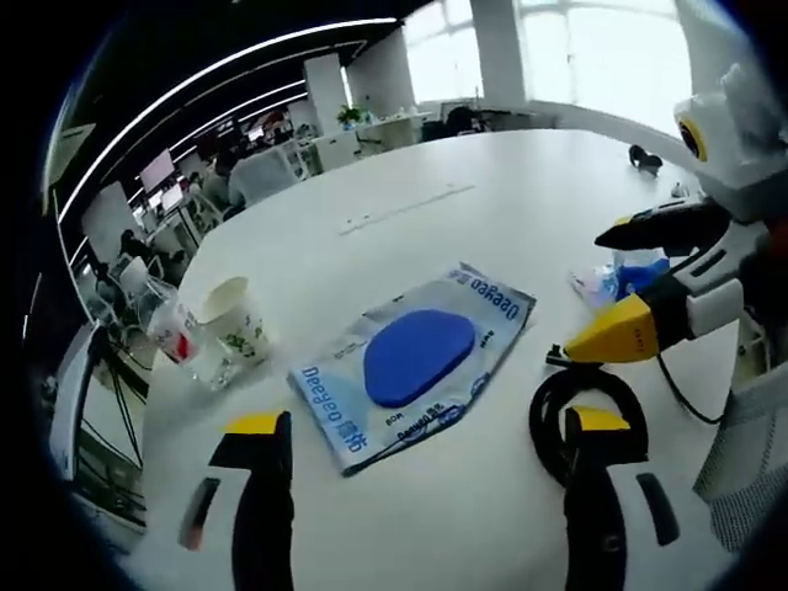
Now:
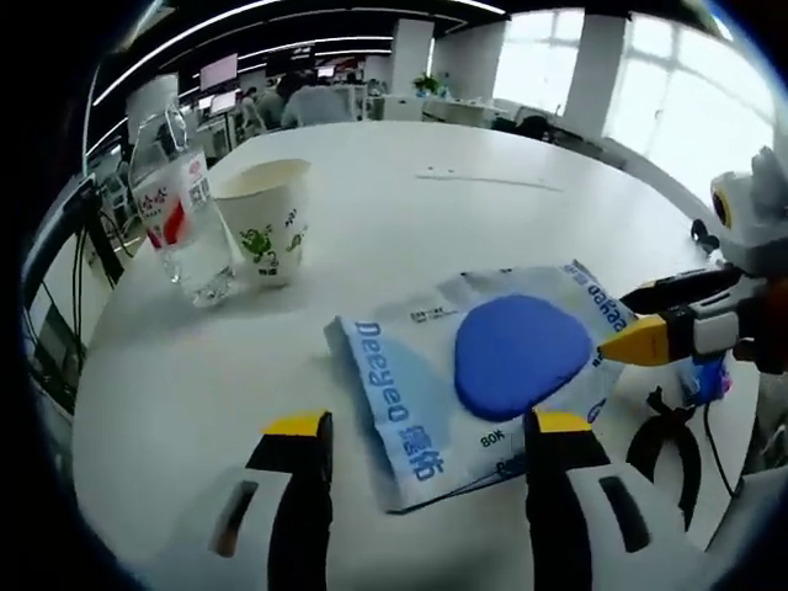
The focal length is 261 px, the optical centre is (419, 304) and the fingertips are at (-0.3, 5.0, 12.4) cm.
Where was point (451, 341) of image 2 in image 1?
[361, 363]
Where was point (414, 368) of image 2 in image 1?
[341, 387]
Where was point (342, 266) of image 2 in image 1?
[294, 334]
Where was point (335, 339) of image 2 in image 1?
[292, 384]
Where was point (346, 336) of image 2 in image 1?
[296, 381]
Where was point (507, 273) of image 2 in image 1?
[399, 300]
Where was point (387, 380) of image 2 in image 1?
[326, 398]
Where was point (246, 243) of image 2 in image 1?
[230, 342]
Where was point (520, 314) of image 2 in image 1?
[411, 327]
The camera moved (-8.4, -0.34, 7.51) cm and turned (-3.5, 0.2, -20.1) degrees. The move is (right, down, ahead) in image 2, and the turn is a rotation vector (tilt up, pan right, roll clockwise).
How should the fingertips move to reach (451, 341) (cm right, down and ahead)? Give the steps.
Same point in image 1: (361, 363)
Lens distortion: small
Without the rotation = (361, 363) rotated by (3.5, -0.2, 20.1) degrees = (347, 323)
Parallax in x = 347 - 451 = -104 px
Pixels from centre = 347 - 419 = -72 px
Depth = (focal length * move right - pixels from centre * move ahead) / parallax = (261 * (-8.4) - (-72) * 7.51) / (-104) = (-2192.4 - (-540.72)) / (-104) = -1651.68 / (-104) = 15.9 cm
Right of the camera = (x - centre x) * depth / focal length = (451 - 419) * 15.9 / 261 = 1.9 cm
Down from the camera = (y - centre y) * depth / focal length = (341 - 304) * 15.9 / 261 = 2.3 cm
From the fingertips = (right, down, depth) - fingertips = (1.9, 2.3, 15.9) - (-0.3, 5.0, 12.4) = (2.2, -2.7, 3.5) cm
Between the fingers? no
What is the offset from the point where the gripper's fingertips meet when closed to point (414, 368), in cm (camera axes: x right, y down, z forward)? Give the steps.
Same point in image 1: (341, 387)
Lens distortion: too large to triangulate
Depth by eye ≈ 14.0 cm
Right of the camera = (x - centre x) * depth / focal length = (414 - 419) * 14.0 / 261 = -0.3 cm
Down from the camera = (y - centre y) * depth / focal length = (368 - 304) * 14.0 / 261 = 3.4 cm
From the fingertips = (right, down, depth) - fingertips = (-0.3, 3.4, 14.0) - (-0.3, 5.0, 12.4) = (0.0, -1.6, 1.6) cm
Between the fingers? no
